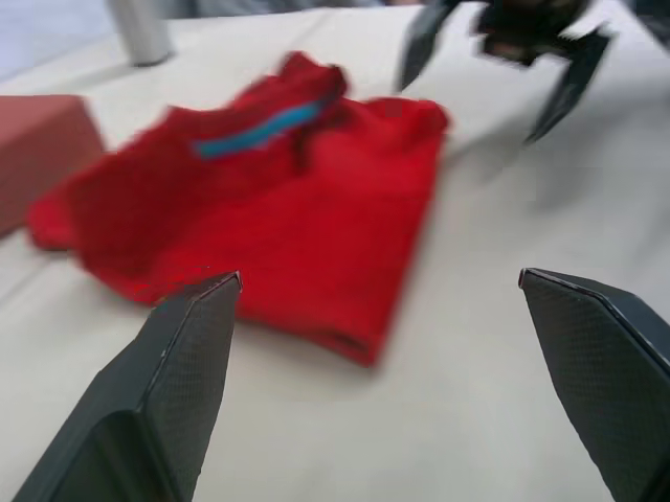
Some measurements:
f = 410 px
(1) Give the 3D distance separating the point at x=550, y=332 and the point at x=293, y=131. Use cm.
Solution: 23.1 cm
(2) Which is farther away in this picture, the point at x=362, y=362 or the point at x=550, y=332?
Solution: the point at x=362, y=362
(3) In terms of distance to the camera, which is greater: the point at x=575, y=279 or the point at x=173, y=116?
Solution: the point at x=173, y=116
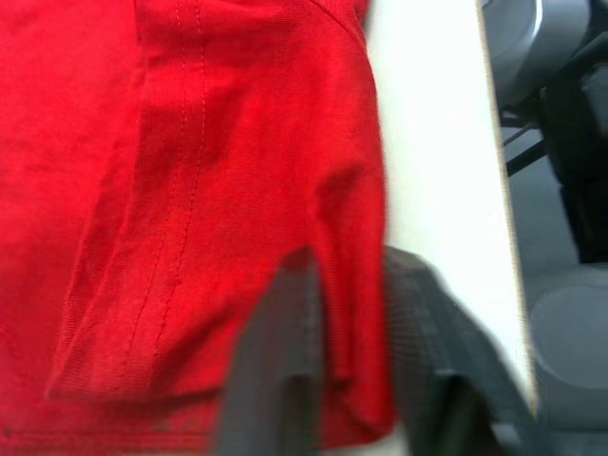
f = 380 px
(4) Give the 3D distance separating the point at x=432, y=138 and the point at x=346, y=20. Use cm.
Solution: 4.4 cm
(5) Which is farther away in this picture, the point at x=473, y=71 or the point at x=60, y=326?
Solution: the point at x=473, y=71
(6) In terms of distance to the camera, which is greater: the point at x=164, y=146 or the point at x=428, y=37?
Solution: the point at x=428, y=37
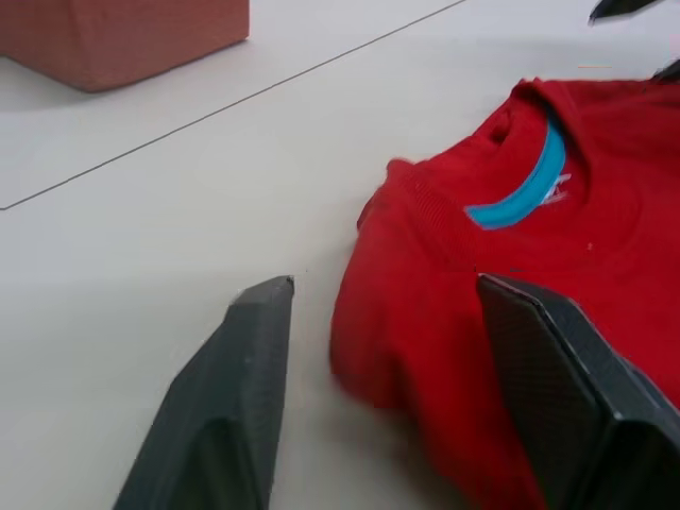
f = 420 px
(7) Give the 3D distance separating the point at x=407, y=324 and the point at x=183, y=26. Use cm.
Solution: 24.0 cm
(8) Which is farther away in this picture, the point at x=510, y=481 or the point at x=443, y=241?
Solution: the point at x=443, y=241
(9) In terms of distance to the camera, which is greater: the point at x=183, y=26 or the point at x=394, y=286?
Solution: the point at x=183, y=26
